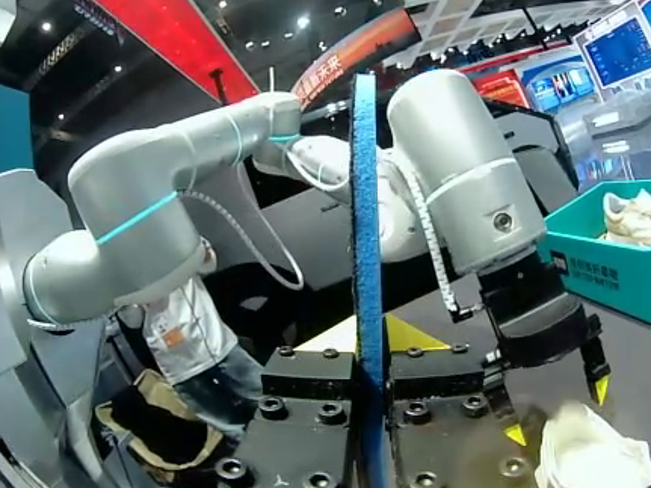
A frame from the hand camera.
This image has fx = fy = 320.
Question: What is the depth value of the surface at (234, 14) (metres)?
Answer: 4.753 m

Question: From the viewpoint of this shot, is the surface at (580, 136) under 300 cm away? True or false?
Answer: False

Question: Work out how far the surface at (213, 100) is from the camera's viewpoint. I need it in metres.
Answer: 6.020 m

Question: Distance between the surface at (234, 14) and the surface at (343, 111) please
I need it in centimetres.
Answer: 433.8 cm

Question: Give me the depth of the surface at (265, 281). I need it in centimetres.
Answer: 277.5 cm

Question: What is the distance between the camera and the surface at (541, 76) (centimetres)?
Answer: 514.3 cm

